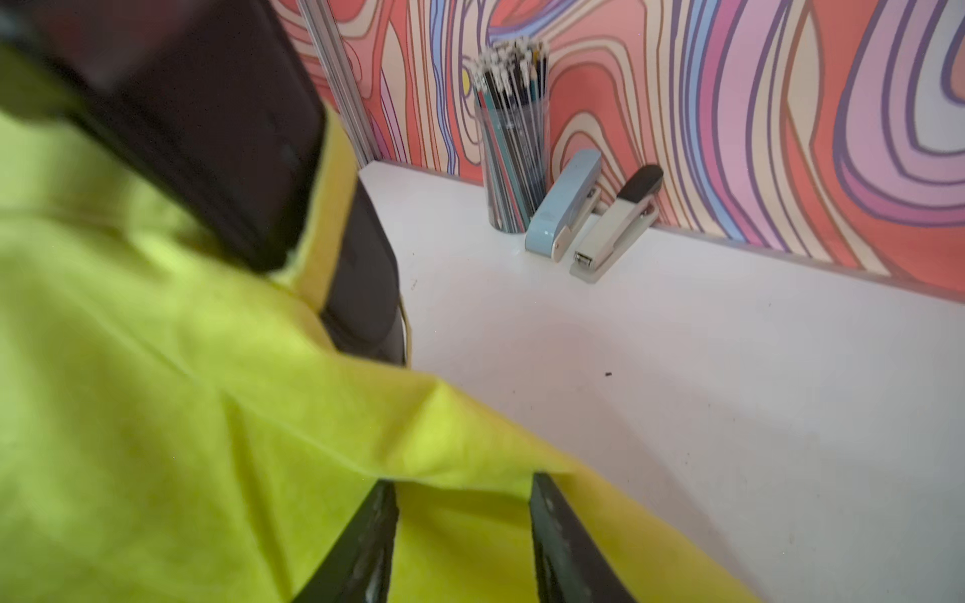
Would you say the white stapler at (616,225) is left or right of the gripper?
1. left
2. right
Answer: 2. right
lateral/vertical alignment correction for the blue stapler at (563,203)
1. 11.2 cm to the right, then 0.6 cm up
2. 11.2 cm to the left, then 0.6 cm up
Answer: 1. 11.2 cm to the right, then 0.6 cm up
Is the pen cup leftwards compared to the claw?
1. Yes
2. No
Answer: 2. No
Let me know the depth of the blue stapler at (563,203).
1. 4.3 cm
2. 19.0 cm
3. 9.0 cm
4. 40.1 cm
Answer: 4. 40.1 cm
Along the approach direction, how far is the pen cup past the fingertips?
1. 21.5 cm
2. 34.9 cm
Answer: 2. 34.9 cm
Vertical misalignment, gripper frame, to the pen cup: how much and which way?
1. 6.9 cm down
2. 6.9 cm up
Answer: 2. 6.9 cm up
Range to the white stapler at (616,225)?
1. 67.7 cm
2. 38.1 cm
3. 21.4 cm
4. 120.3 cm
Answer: 2. 38.1 cm
